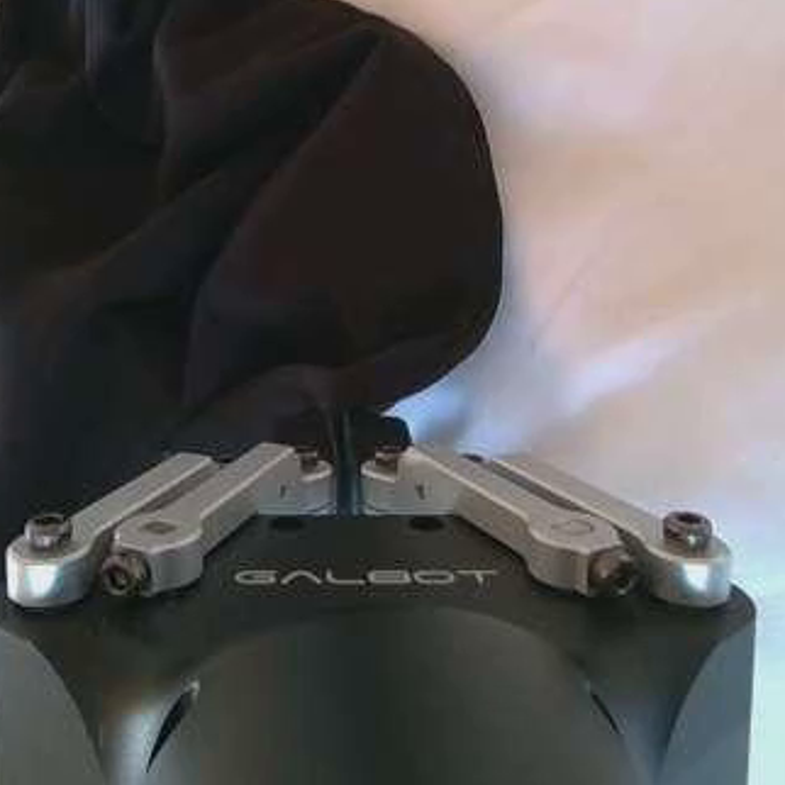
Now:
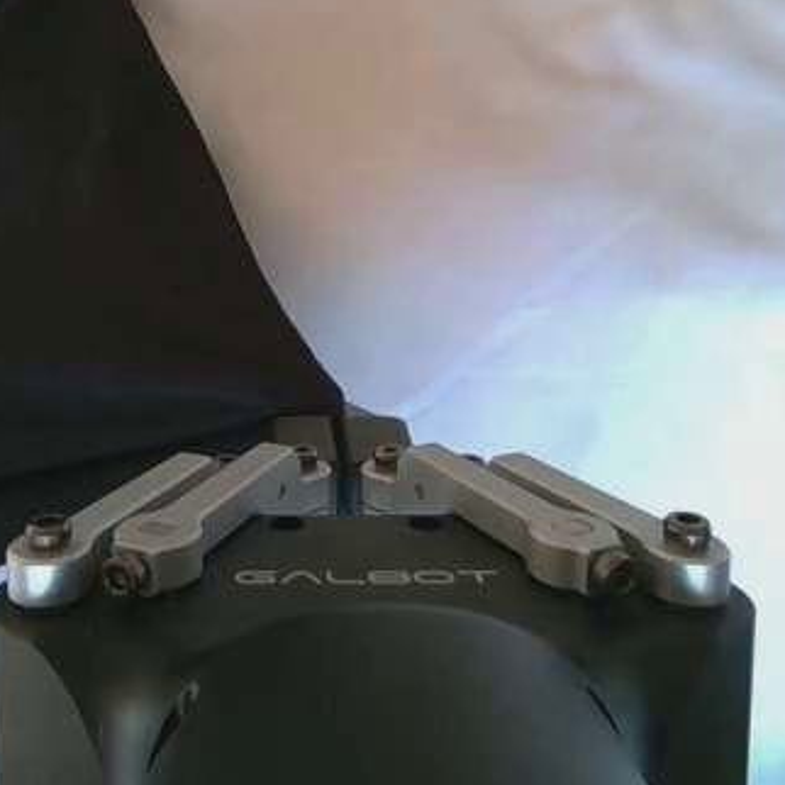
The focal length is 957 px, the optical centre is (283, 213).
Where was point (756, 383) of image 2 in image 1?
out of view
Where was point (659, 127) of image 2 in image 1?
out of view
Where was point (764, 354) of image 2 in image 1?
out of view
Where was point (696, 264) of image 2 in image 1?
out of view
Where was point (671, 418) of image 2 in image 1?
out of view
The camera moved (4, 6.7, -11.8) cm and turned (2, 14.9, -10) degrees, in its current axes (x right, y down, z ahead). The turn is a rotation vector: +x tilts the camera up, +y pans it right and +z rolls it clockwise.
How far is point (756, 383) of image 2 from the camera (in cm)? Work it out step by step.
In image 1: out of view, so can't triangulate
Depth by eye ≈ 26.1 cm
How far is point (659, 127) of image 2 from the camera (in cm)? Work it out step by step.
In image 1: out of view, so can't triangulate
Depth by eye ≈ 28.8 cm
